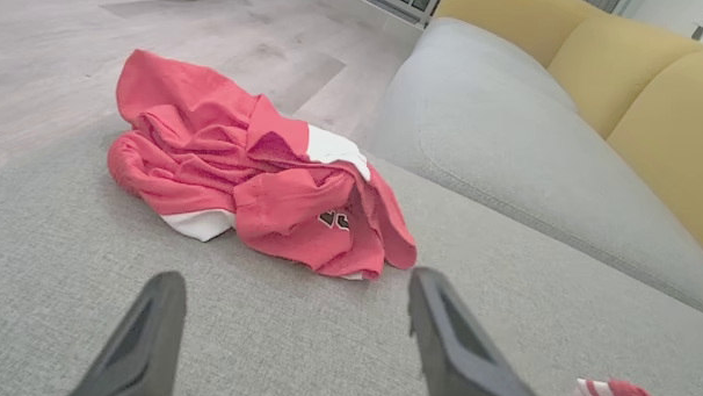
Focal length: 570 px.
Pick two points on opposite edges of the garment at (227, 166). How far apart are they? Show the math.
Physical size ≈ 21.8 cm
Edges: (120, 113), (414, 260)
Apparent size = sqrt((414 - 120)^2 + (260 - 113)^2) = 329 px
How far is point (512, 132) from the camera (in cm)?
94.8
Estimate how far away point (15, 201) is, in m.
0.32
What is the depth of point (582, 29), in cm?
257.1
